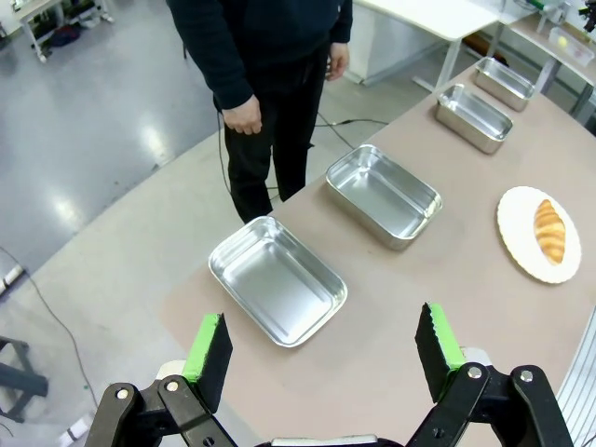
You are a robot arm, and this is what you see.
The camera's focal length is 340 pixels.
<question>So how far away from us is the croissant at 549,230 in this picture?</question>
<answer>About 53 centimeters from the camera.</answer>
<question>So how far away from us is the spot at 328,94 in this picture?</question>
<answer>About 211 centimeters from the camera.</answer>
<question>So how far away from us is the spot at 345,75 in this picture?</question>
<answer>About 221 centimeters from the camera.</answer>
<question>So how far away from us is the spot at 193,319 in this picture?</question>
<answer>About 48 centimeters from the camera.</answer>
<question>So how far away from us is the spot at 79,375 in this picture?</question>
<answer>About 120 centimeters from the camera.</answer>
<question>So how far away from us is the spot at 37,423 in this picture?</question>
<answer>About 103 centimeters from the camera.</answer>
